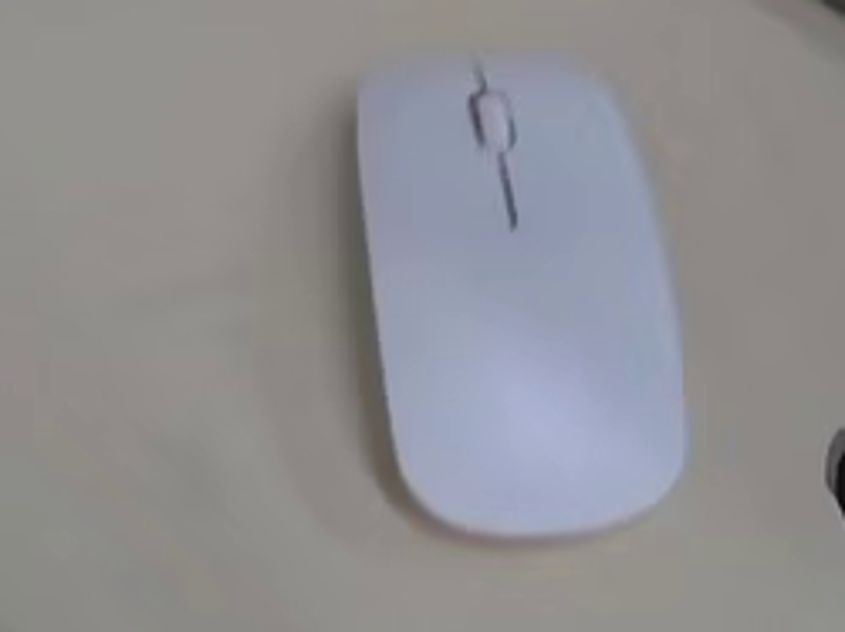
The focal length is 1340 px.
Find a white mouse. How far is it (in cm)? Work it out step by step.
Position in the image: (525, 305)
Edge pixels: (378, 312), (666, 276)
Size in pixels = sqrt((666 - 378)^2 + (312 - 276)^2) = 290 px
Actual size: about 5.5 cm
Depth = focal length * actual size / size in pixels = 1340 * 5.5 / 290 = 25.4 cm
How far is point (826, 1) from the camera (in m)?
0.31
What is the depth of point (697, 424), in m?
0.25
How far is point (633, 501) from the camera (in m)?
0.24
